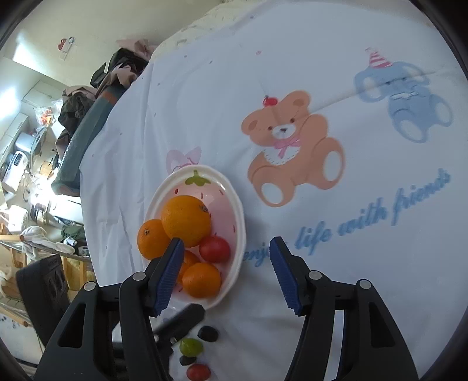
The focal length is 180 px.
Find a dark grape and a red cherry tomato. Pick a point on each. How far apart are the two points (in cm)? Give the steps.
Dark grape: at (207, 333), depth ≈ 16.7 cm
Red cherry tomato: at (214, 249), depth ≈ 18.7 cm
Difference across the image ≈ 10.7 cm
Depth difference = 18.7 - 16.7 = 2.0 cm
Distance = sqrt(difference across the image^2 + depth difference^2) = sqrt(10.7^2 + 2.0^2) = 10.9 cm
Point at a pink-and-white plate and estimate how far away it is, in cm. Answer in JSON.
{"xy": [236, 205], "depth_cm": 18.7}
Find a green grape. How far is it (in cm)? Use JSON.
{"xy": [191, 346], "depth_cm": 16.9}
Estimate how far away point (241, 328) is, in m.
0.155
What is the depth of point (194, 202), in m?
0.208
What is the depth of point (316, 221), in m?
0.143
